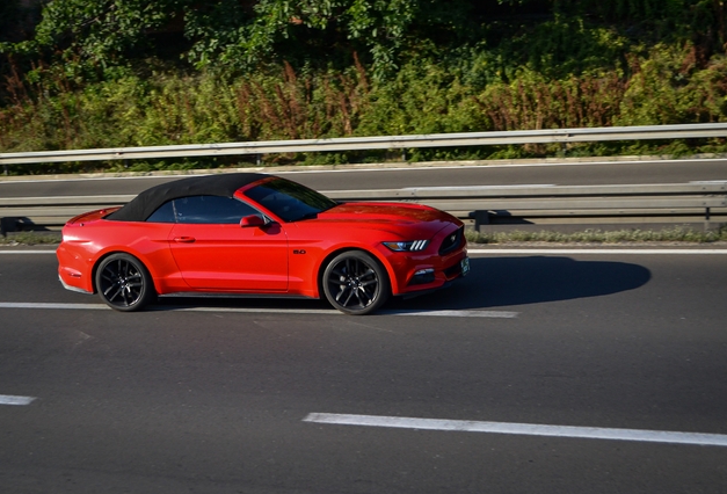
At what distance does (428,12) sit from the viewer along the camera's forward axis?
76.0 ft

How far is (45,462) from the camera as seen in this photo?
5616 mm

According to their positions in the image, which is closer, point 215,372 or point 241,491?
point 241,491

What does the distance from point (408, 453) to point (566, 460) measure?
0.96 m

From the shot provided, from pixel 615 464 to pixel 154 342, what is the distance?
15.3 ft

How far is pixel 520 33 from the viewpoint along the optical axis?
77.8 feet

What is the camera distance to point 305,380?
673 cm

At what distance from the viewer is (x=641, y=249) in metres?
10.2

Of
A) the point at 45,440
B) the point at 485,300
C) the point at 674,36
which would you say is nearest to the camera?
the point at 45,440

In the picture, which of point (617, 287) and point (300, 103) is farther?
point (300, 103)

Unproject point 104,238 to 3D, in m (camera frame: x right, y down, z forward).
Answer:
(-2.78, -0.09, 9.09)

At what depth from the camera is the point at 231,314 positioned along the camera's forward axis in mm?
8812

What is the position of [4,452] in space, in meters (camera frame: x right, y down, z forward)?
(-2.47, 1.42, 5.82)

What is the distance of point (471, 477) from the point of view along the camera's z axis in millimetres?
4930

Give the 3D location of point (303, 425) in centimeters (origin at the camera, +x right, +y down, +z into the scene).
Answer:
(-42, 124, 589)

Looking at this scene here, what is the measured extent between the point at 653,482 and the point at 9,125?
80.9 ft

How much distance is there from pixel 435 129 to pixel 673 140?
5.64 m

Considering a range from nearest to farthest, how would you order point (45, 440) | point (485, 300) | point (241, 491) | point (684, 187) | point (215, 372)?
point (241, 491)
point (45, 440)
point (215, 372)
point (485, 300)
point (684, 187)

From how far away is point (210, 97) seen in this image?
24200mm

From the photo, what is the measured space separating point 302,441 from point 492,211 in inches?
264

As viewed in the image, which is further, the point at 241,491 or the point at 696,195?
the point at 696,195

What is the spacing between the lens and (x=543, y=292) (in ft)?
28.6

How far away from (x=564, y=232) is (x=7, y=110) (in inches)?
793
